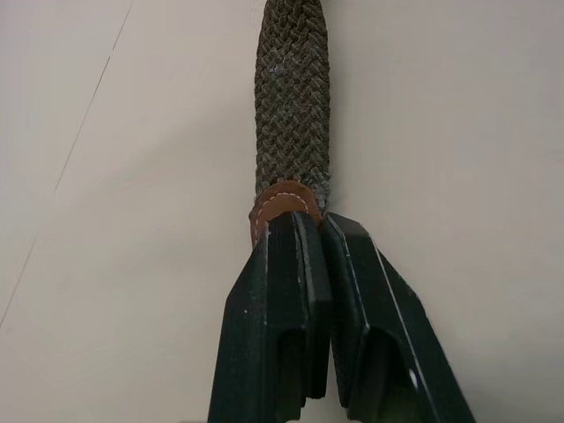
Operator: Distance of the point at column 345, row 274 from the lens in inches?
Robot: around 2.7 in
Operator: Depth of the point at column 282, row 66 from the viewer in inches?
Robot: around 4.5 in
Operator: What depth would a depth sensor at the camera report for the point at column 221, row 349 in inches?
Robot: around 2.4 in
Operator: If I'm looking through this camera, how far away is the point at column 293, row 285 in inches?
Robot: around 2.5 in
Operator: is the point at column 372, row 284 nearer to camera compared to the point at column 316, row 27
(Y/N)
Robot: Y
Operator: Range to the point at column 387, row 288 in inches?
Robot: around 2.6 in
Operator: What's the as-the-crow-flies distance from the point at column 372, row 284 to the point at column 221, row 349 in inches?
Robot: around 1.2 in
